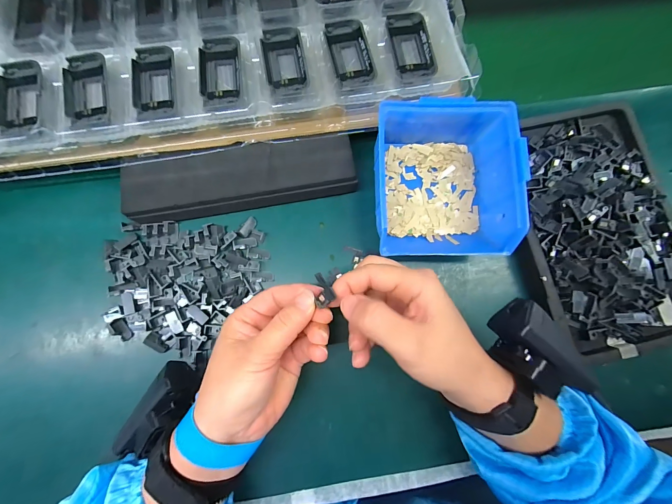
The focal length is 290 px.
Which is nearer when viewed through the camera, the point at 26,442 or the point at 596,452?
the point at 596,452

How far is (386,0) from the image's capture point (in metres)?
0.286

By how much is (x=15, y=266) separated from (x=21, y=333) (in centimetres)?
6.6

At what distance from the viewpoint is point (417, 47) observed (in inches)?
10.89

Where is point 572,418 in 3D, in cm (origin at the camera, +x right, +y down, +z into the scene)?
(17.0, 12.0, 20.7)

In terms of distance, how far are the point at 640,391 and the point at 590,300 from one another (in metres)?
0.097

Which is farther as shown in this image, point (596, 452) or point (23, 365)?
point (23, 365)

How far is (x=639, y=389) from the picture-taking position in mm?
272

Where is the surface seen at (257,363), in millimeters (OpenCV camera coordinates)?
(-50, 72, 184)

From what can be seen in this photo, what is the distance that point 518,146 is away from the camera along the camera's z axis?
24.7 cm

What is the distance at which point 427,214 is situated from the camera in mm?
294

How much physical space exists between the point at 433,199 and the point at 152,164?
27.5 centimetres

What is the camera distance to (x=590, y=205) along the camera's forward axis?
10.97 inches

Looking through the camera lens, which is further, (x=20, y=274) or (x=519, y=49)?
(x=519, y=49)

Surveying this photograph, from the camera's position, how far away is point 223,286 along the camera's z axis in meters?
0.281

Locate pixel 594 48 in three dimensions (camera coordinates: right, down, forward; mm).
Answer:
(514, -405, 573)

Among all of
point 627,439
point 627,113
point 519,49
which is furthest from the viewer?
point 519,49

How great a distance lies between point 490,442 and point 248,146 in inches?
12.52

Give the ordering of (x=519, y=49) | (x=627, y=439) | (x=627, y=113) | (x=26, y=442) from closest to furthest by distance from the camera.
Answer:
(x=627, y=439) < (x=26, y=442) < (x=627, y=113) < (x=519, y=49)

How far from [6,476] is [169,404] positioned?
0.652 feet

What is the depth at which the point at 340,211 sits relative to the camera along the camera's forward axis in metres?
0.302

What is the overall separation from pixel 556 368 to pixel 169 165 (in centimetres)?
34.8

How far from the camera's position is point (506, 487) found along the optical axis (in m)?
0.206
